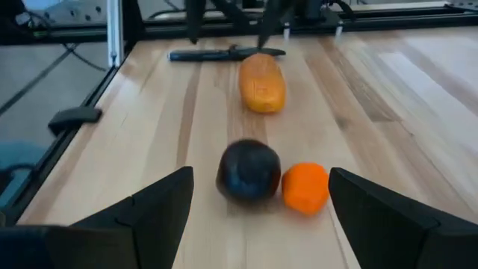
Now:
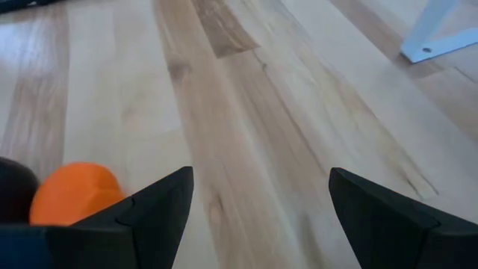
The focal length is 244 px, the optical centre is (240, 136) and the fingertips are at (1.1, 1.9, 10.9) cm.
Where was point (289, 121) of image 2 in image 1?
[441, 177]
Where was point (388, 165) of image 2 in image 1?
out of view
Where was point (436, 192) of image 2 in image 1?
out of view
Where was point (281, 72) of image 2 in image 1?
[427, 142]
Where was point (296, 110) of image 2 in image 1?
[445, 171]
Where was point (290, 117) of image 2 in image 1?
[441, 174]
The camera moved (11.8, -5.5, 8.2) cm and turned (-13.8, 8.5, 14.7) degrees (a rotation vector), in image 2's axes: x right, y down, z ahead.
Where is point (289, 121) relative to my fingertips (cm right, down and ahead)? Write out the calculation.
Match in image 1: (441, 177)
Lens distortion: small
Corrected for the turn = (441, 177) rotated by (13.8, -8.5, -14.7) degrees = (385, 74)
Shift in x = 385 - 289 = 96 px
Pixels from centre = 385 - 240 = 145 px
Depth = (focal length * move right - pixels from centre * move ahead) / shift = (244 * 11.8 - 145 * 8.2) / 96 = (2879.2 - 1189) / 96 = 1690.2 / 96 = 17.6 cm
Right of the camera = (x - centre x) * depth / focal length = (289 - 240) * 17.6 / 244 = 3.5 cm
Down from the camera = (y - centre y) * depth / focal length = (121 - 136) * 17.6 / 244 = -1.1 cm
From the fingertips = (right, down, depth) - fingertips = (3.5, -1.1, 17.6) - (1.1, 1.9, 10.9) = (2.4, -3.0, 6.7) cm
If I closed now, would that point be between the fingertips? no
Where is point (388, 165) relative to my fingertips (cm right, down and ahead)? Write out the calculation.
Match in image 1: out of view, so can't triangulate
Estimated depth ≈ 14.9 cm
Right of the camera ≈ 9.2 cm
Down from the camera ≈ 1.8 cm
From the fingertips = (right, down, depth) - fingertips = (9.2, 1.8, 14.9) - (1.1, 1.9, 10.9) = (8.1, -0.1, 4.0) cm
If I closed now, would that point be between the fingertips? no
